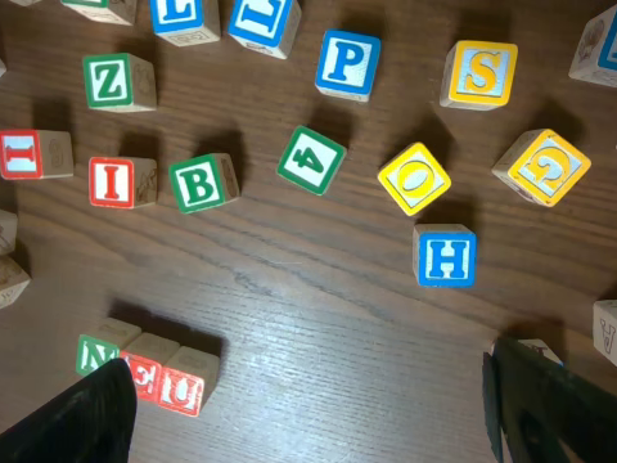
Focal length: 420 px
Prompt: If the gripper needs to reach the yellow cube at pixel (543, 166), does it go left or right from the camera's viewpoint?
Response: Right

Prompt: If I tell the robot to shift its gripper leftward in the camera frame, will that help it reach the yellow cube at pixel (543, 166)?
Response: No

